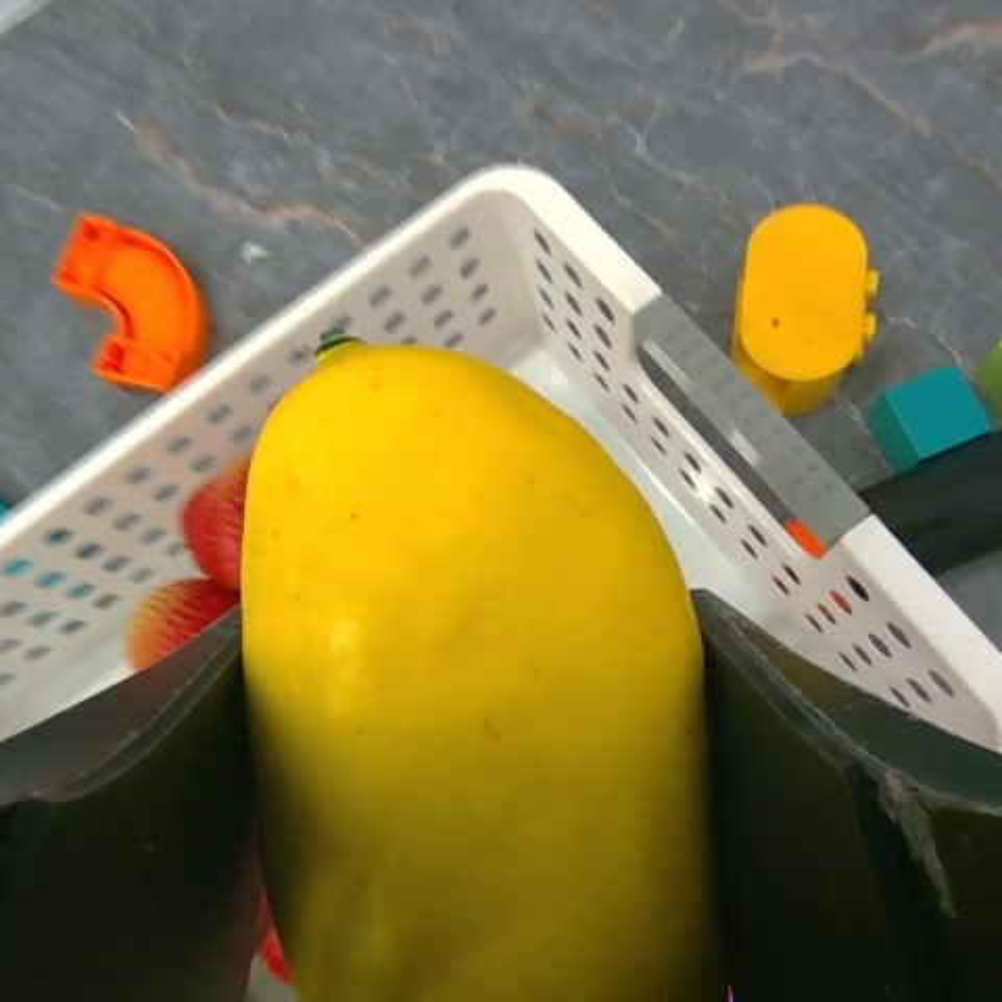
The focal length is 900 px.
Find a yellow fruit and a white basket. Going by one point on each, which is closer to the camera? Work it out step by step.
Yellow fruit: pixel (472, 658), depth ≈ 10.2 cm
White basket: pixel (497, 276), depth ≈ 29.3 cm
Depths: 10.2 < 29.3
Closer to the camera: yellow fruit
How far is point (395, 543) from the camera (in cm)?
10.5
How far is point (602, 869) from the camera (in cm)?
10.3
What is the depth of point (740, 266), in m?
0.33
